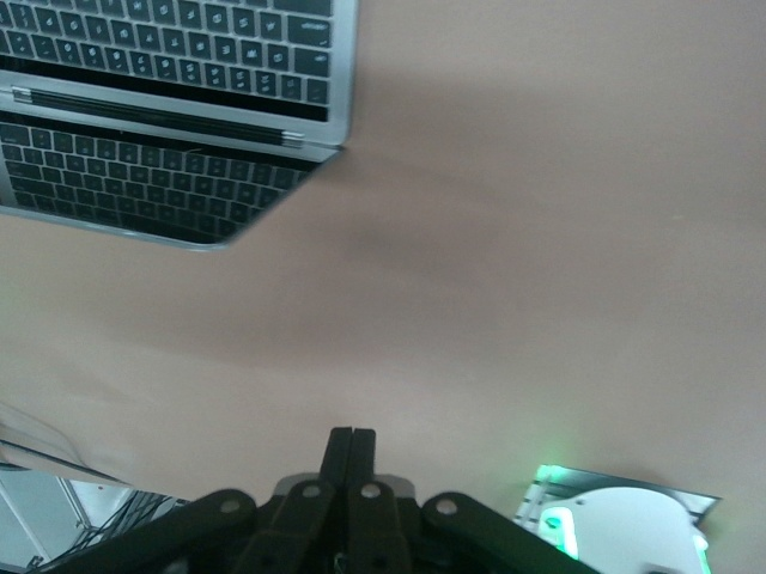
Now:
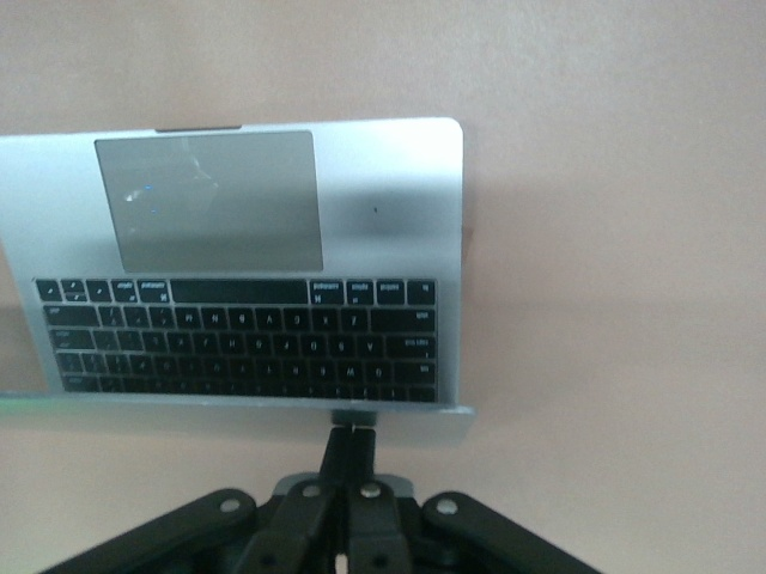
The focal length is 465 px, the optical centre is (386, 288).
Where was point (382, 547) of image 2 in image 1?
on the gripper
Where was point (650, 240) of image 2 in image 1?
out of view
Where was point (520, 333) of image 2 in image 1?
[413, 32]
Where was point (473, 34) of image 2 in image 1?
out of view
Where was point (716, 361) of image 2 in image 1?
[587, 90]
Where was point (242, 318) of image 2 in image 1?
out of view
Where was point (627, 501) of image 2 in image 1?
[490, 227]
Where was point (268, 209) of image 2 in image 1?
out of view
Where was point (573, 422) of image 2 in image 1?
[453, 139]
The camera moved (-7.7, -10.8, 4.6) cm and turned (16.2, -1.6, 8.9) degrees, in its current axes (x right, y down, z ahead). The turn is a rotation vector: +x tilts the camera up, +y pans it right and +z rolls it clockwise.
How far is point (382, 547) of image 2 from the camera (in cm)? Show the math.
Match in image 1: it moves with the camera, so can't triangulate
Estimated depth ≈ 9.0 cm
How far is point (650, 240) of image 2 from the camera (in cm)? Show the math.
Match in image 1: out of view, so can't triangulate
Estimated depth ≈ 26.7 cm
